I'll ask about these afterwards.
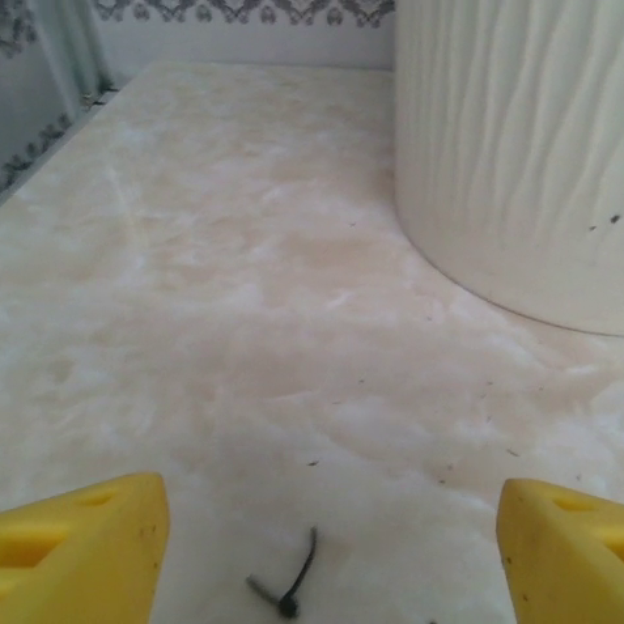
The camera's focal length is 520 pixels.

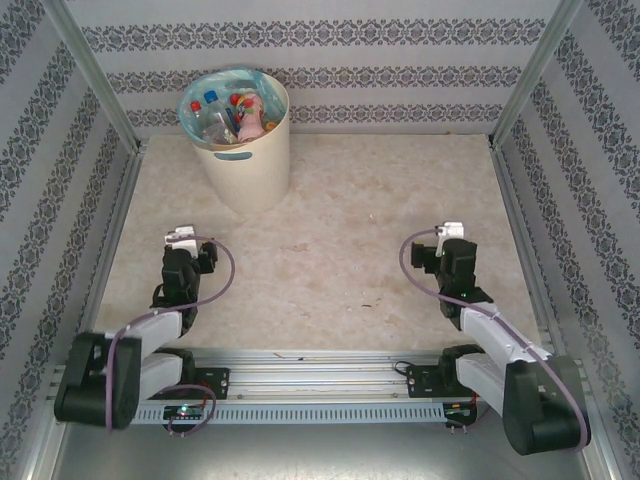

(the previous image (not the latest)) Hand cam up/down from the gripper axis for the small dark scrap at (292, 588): Down.
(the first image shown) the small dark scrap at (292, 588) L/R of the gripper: Left.
